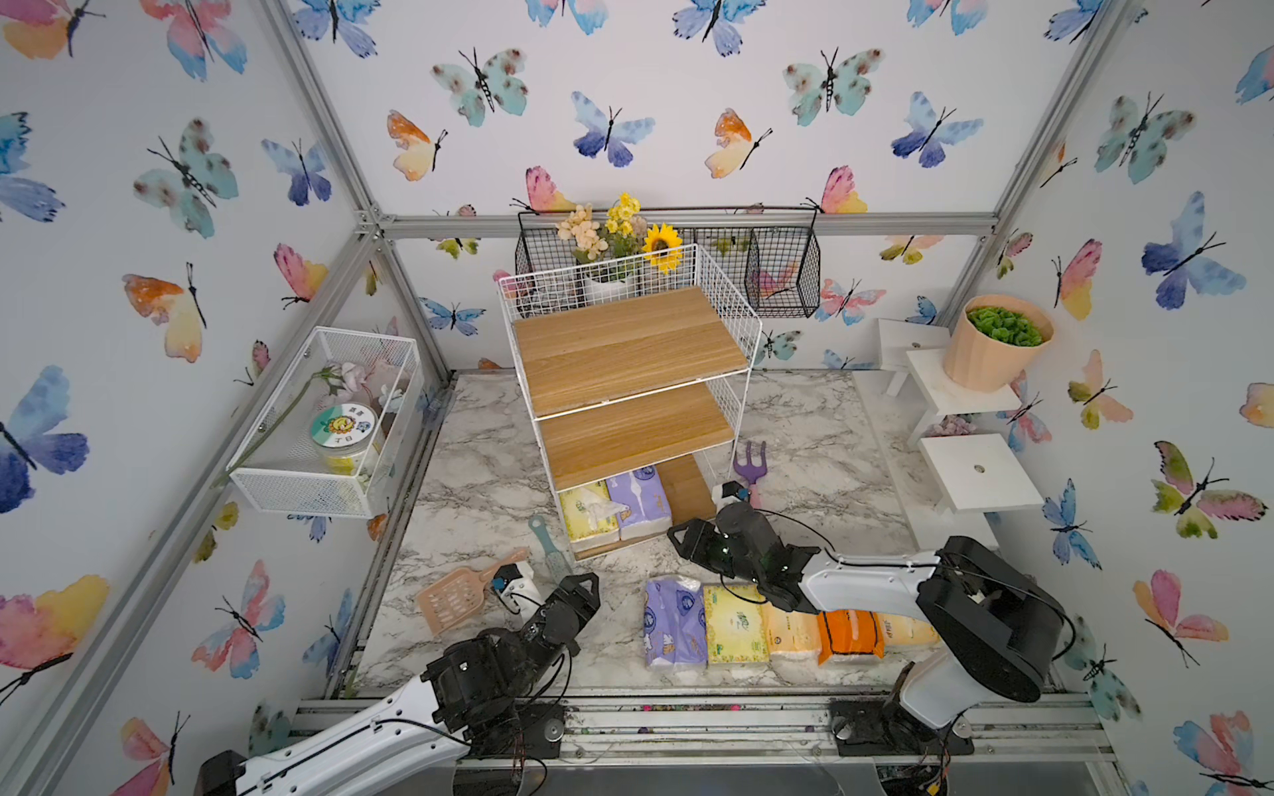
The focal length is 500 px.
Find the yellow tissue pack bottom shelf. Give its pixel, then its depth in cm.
(590, 511), 90.9 cm
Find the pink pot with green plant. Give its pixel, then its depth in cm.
(993, 341), 79.2 cm
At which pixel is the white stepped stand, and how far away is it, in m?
(940, 491), 0.854 m
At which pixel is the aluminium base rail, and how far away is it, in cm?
(796, 733), 75.8 cm
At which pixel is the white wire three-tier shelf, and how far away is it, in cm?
(639, 363), 67.2 cm
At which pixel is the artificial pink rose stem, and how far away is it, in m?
(379, 383), 0.800 m
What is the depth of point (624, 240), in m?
0.882
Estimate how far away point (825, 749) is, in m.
0.743
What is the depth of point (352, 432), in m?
0.664
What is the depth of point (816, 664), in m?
0.811
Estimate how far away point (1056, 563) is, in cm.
83.6
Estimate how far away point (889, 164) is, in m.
0.891
